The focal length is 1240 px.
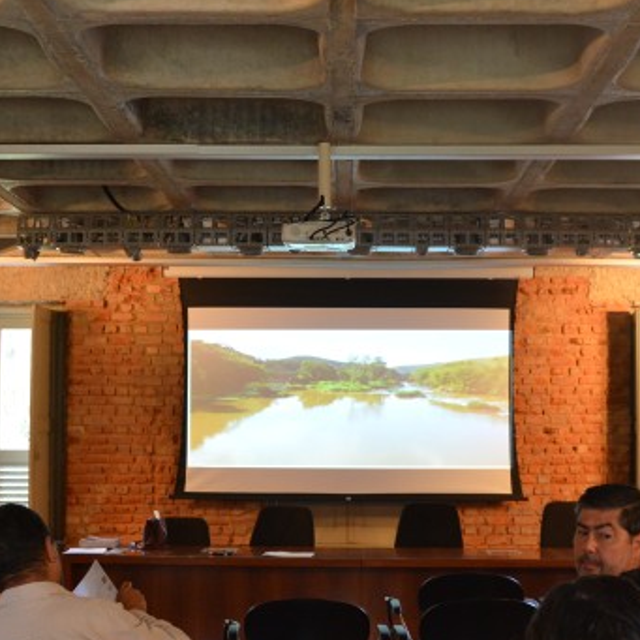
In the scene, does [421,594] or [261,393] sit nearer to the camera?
[421,594]

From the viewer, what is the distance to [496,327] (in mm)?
10789

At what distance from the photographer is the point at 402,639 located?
5.88 meters

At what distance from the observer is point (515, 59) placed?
18.2 feet

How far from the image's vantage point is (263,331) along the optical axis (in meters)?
10.9

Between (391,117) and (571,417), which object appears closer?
(391,117)

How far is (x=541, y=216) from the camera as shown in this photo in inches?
334

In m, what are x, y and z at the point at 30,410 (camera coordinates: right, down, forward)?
(-2.40, 0.75, 10.32)

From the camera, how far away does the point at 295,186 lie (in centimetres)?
820

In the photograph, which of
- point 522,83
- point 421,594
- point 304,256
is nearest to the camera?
point 522,83

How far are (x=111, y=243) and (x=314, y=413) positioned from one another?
2938 millimetres

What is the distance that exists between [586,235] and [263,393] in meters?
3.56

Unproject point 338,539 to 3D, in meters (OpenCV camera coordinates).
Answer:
(0.17, 1.93, 10.82)

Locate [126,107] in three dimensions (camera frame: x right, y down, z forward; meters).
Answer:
(-0.95, -1.04, 6.12)

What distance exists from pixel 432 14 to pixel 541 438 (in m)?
6.86

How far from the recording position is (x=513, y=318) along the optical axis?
10.8m

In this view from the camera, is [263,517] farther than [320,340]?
No

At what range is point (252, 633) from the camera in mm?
5691

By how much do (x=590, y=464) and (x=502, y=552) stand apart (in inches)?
112

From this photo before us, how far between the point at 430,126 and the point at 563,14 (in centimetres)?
216

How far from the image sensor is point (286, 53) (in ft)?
18.2

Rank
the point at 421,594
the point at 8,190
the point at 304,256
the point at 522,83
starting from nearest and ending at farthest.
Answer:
the point at 522,83 < the point at 421,594 < the point at 8,190 < the point at 304,256

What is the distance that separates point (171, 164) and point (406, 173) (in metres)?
1.46
